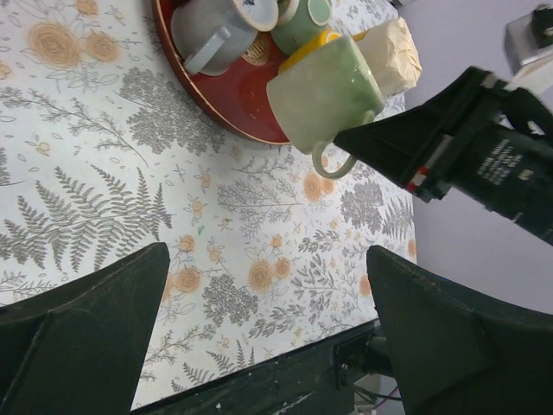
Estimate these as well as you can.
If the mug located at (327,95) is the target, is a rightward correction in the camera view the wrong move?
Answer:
No
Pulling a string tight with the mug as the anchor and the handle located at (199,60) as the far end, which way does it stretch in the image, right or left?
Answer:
Left
